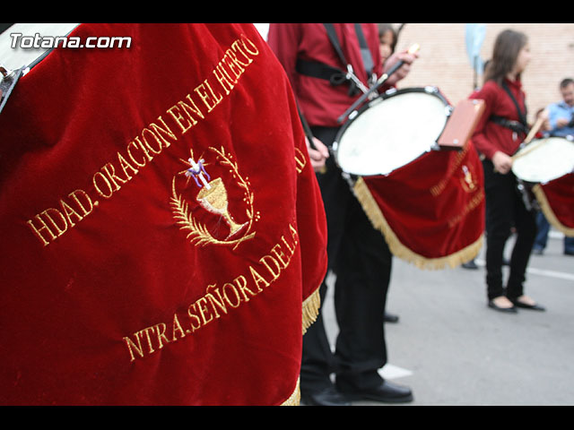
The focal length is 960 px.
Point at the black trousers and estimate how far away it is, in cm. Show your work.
Location: (350, 291)
Edges: (335, 128), (348, 388)
Apparent size = sqrt((348 - 335)^2 + (388 - 128)^2) = 260 px
Real size: about 90.2 cm
Distance = focal length * real size / apparent size = 960 * 90.2 / 260 = 333.0 cm
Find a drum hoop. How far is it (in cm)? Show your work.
Location: (379, 100)
Edges: (333, 141), (438, 89)
Apparent size = sqrt((438 - 333)^2 + (141 - 89)^2) = 117 px
Real size: about 38.4 cm
Distance = focal length * real size / apparent size = 960 * 38.4 / 117 = 315.1 cm
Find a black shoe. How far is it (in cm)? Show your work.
Location: (382, 393)
Edges: (343, 393), (412, 393)
Apparent size = 412 - 343 = 69 px
Real size: about 23.8 cm
Distance = focal length * real size / apparent size = 960 * 23.8 / 69 = 331.1 cm
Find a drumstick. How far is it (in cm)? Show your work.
Location: (377, 84)
Edges: (338, 122), (419, 45)
Apparent size = sqrt((419 - 338)^2 + (122 - 45)^2) = 112 px
Real size: about 38.6 cm
Distance = focal length * real size / apparent size = 960 * 38.6 / 112 = 330.9 cm
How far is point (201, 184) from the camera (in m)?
2.13
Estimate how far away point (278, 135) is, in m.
2.21
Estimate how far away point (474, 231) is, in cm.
359.0
